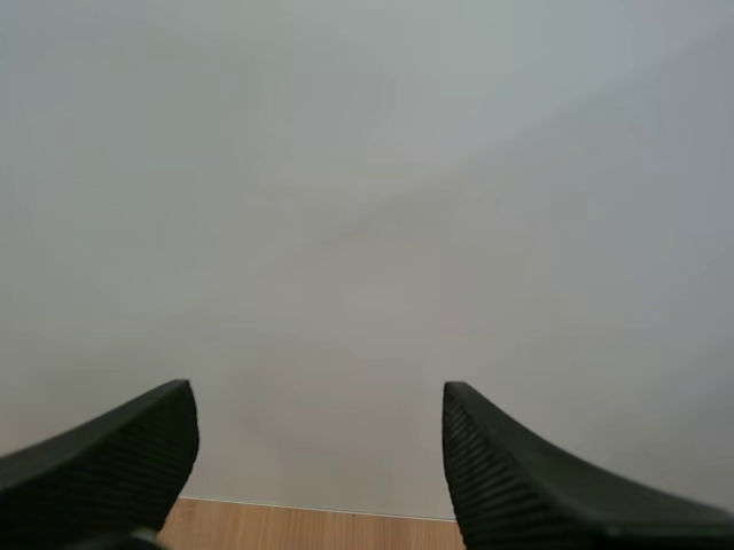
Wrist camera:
Find the depth of the point at (334,37). Round it.
19 cm
Check whether the point at (467,18) lies at a greater depth than the point at (702,375).
Nope
So is the point at (210,124) further from the camera than 11 cm, would you say?
Yep
Quick check: how far is the point at (22,269) from the point at (467,18)? Round it.
29 cm
Tell me the distance from the camera to the point at (643,438). Round it.
35 cm
So is the point at (64,359) further from the camera than 17 cm, would you say?
Yep
What's the straight distance from the point at (64,359) over to the point at (643,438)? Round it.
45 cm
i need the depth for the point at (22,269)
Round it.
27 cm
